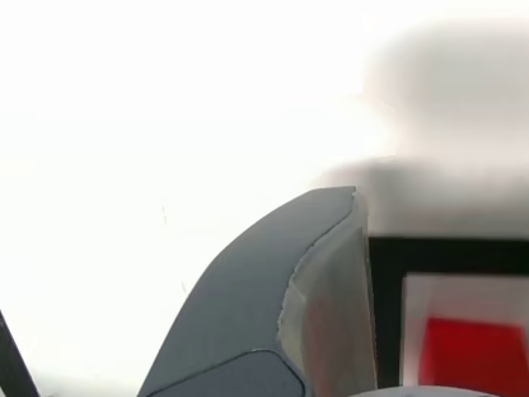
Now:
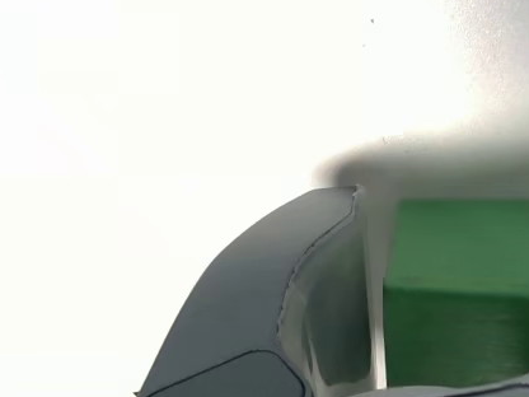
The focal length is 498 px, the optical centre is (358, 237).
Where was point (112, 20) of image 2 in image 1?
out of view
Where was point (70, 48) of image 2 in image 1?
out of view
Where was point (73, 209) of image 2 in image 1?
out of view
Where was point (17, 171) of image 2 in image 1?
out of view
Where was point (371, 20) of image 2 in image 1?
out of view
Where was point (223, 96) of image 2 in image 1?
out of view
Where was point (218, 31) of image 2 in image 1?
out of view
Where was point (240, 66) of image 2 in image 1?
out of view
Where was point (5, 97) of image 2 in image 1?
out of view
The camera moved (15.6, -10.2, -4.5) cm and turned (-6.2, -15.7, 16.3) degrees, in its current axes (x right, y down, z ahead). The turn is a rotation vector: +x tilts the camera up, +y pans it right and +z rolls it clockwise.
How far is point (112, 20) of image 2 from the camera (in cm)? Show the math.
Match in image 1: out of view, so can't triangulate
Depth by eye ~ 12.6 cm
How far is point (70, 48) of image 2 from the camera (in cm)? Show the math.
Match in image 1: out of view, so can't triangulate
Depth by eye ~ 13.2 cm
